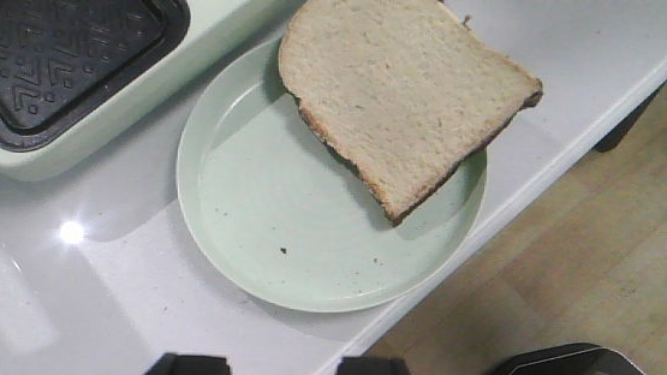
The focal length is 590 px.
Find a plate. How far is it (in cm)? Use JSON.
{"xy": [278, 213], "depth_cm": 36.8}
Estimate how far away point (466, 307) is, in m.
1.052
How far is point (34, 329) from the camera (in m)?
0.365
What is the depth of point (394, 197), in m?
0.350
